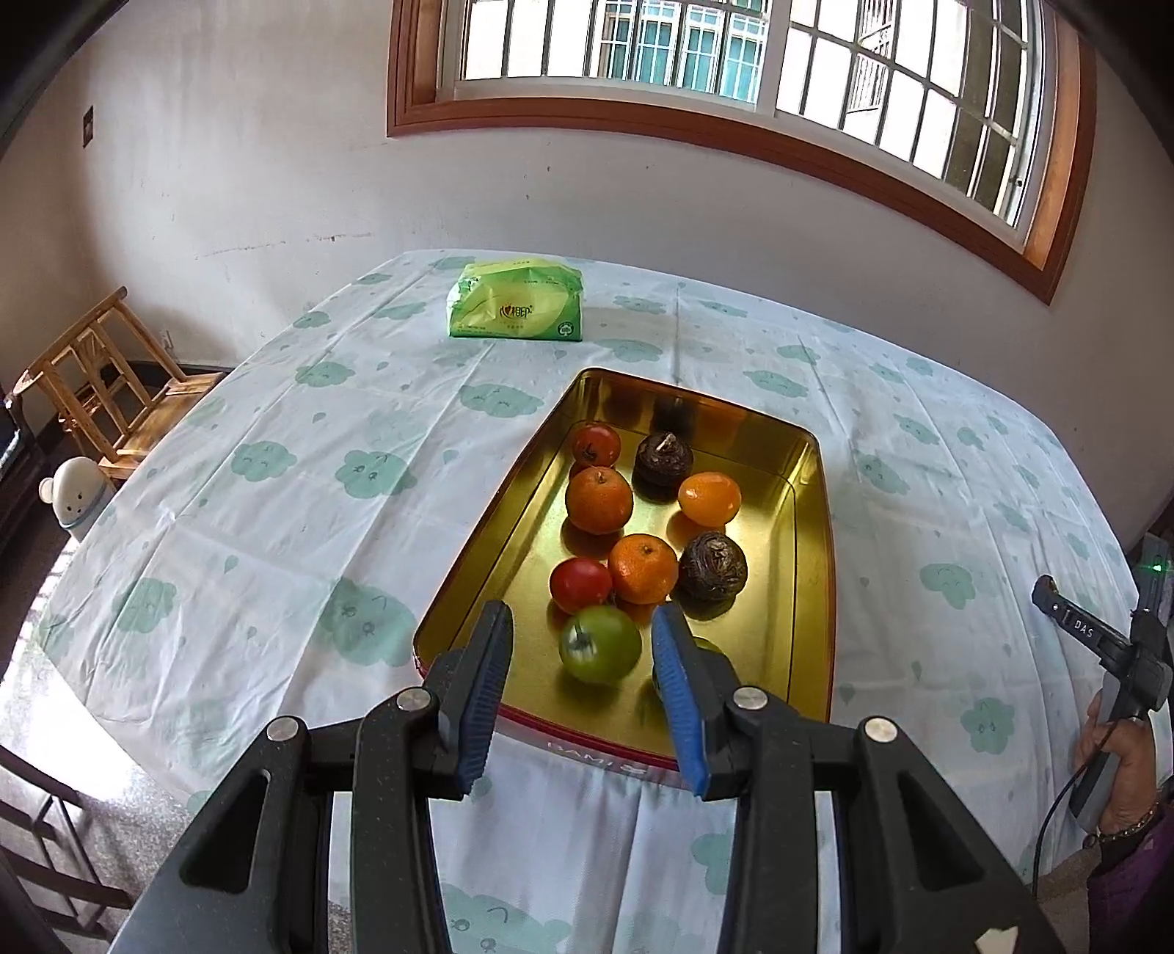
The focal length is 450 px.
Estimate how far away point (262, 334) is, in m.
1.116
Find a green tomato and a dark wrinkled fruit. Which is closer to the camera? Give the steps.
Green tomato: pixel (601, 643), depth ≈ 18.8 cm
Dark wrinkled fruit: pixel (715, 571), depth ≈ 23.5 cm
Comparison: 18.8 < 23.5
Answer: green tomato
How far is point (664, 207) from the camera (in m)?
0.726
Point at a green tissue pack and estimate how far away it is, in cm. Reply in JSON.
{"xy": [532, 299], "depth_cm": 40.8}
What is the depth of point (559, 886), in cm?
13.9
